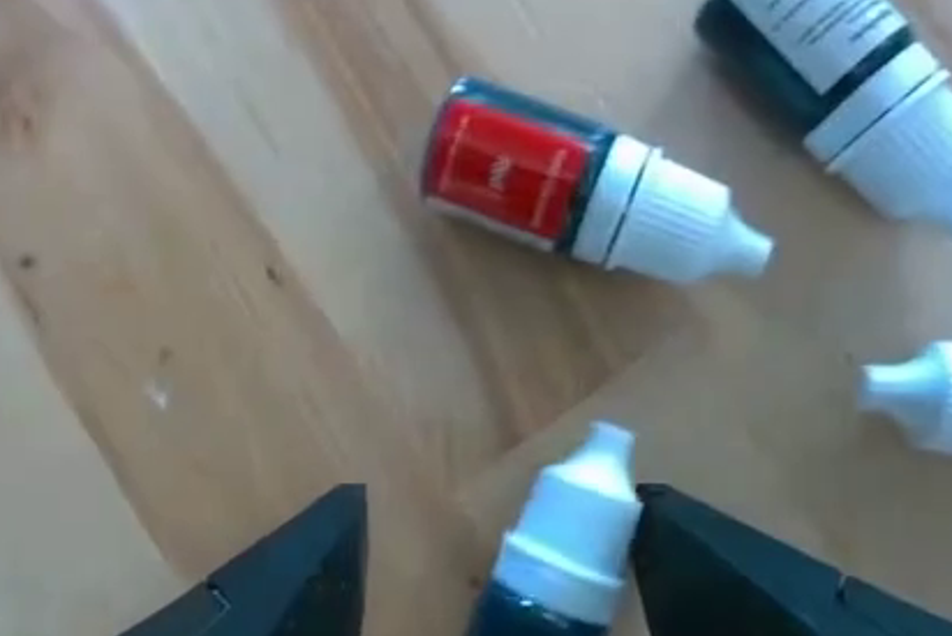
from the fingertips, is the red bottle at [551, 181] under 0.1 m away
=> Yes.
